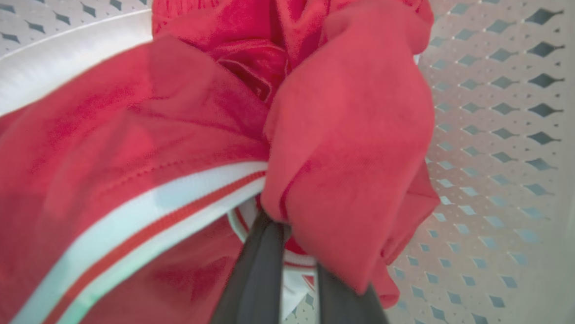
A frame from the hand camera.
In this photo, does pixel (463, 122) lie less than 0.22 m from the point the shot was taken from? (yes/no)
Yes
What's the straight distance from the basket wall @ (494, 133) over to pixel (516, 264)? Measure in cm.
6.8 cm
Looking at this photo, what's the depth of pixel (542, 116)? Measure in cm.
9.3 cm
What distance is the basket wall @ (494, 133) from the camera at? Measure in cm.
11.4 cm
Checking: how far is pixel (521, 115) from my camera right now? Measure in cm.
10.0 cm
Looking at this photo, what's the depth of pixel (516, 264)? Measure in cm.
11.6 cm
